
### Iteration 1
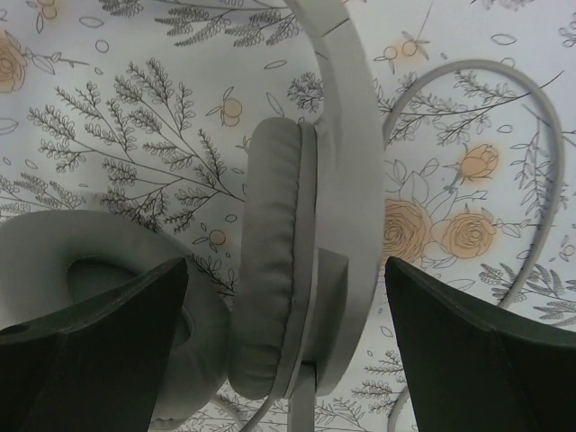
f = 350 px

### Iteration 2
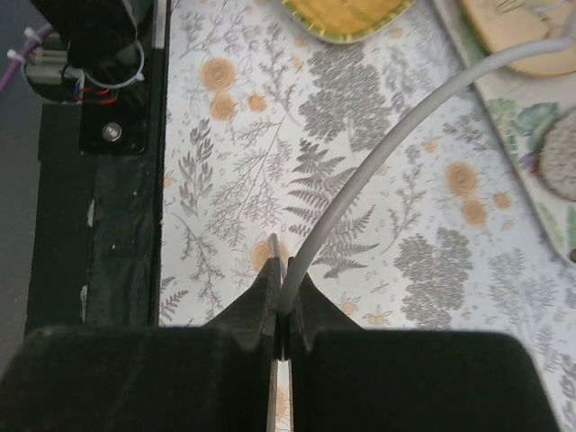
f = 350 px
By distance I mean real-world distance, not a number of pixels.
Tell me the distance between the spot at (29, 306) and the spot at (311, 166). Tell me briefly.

It's about 32.6 cm.

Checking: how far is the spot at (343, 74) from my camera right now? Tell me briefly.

It's about 41.3 cm away.

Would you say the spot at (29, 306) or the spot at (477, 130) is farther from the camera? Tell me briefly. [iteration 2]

Probably the spot at (477, 130).

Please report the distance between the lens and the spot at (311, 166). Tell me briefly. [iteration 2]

Approximately 39.5 cm.

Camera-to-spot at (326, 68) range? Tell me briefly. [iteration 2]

Roughly 41.2 cm from the viewpoint.

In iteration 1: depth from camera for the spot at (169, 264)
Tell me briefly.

Estimated at 13.1 cm.

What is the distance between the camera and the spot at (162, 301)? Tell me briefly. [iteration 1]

That's 11.9 cm.

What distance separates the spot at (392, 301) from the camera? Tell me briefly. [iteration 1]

It's about 13.7 cm away.

